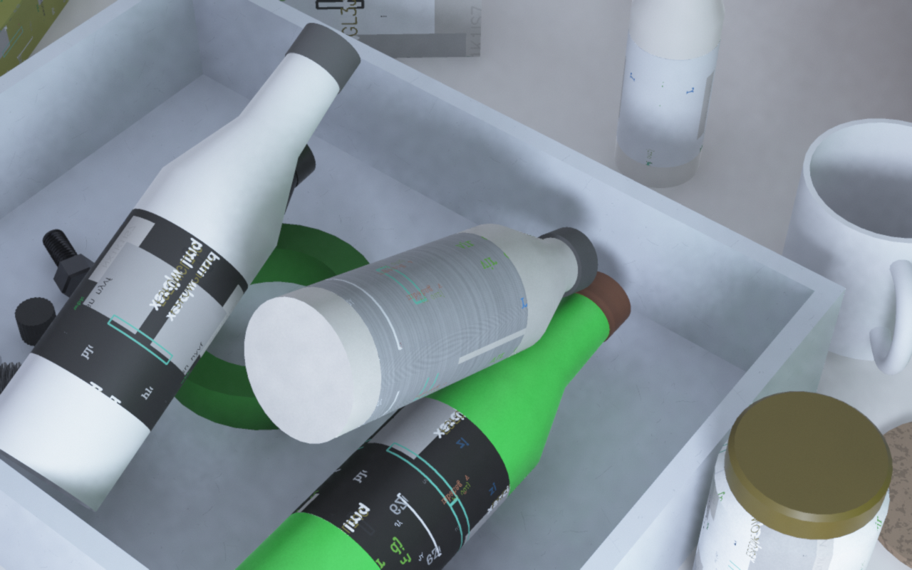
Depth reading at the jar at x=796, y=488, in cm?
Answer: 56.0 centimetres
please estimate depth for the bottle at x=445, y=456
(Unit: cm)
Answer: 63.8 centimetres
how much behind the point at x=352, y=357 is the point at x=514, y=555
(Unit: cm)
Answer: 10.5 centimetres
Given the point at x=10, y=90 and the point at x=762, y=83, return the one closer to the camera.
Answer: the point at x=10, y=90
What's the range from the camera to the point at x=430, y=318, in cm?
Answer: 60.2 centimetres
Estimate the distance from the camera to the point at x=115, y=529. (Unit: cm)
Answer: 68.1 centimetres
